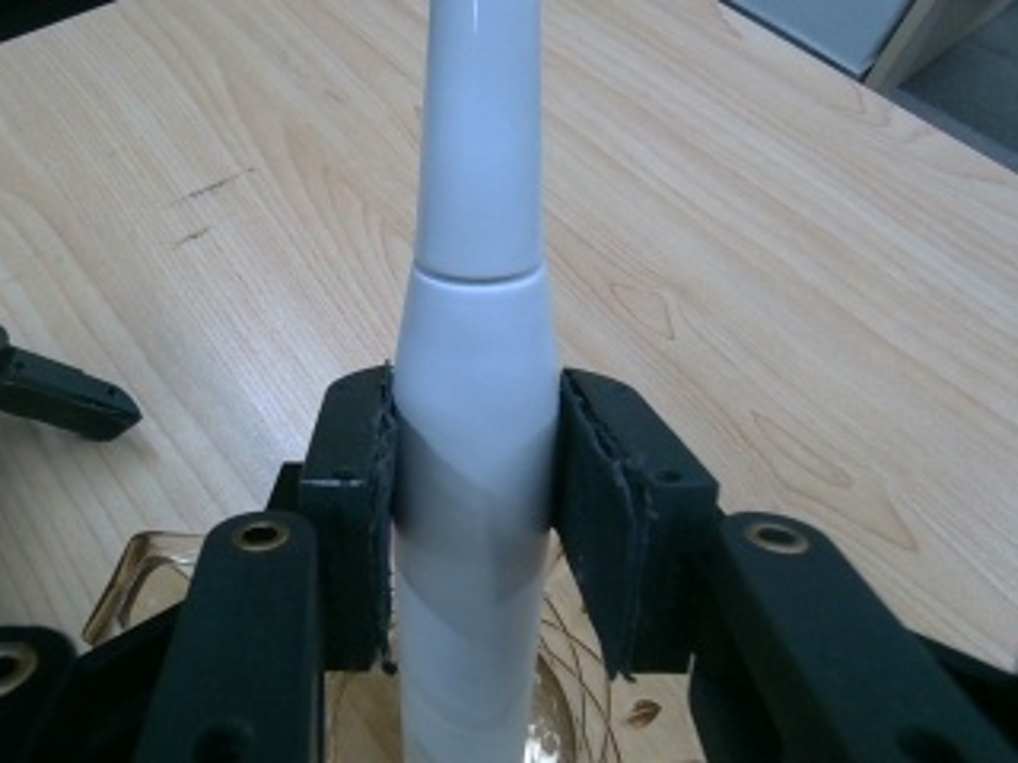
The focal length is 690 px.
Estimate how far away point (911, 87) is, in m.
1.238
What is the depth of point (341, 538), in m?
0.077
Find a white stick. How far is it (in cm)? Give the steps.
Position in the image: (475, 386)
Endpoints: (396, 381), (555, 381)
Apparent span = 555 - 396 = 159 px
Physical span ~ 2.1 cm
Depth = focal length * physical span / apparent span = 690 * 2.1 / 159 = 9.1 cm
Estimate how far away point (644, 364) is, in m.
0.244
